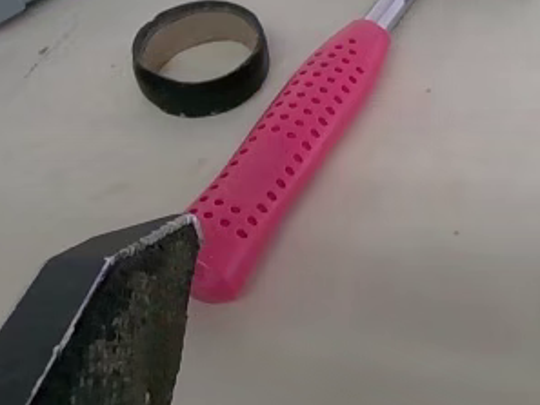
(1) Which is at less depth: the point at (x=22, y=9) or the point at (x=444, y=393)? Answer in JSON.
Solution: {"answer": "point at (x=444, y=393)"}
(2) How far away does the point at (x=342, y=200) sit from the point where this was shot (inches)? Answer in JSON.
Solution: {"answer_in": 7.3}
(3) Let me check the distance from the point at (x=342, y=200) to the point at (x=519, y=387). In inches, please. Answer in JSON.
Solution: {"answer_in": 2.6}
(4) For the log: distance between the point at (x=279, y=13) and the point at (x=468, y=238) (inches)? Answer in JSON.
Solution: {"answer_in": 4.4}
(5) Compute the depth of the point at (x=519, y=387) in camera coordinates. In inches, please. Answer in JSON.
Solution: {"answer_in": 5.5}
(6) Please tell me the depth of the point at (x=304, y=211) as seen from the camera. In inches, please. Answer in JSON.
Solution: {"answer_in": 7.3}
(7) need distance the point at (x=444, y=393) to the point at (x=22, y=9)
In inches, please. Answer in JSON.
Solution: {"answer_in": 8.0}
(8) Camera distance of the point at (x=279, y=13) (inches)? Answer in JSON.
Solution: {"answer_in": 9.5}
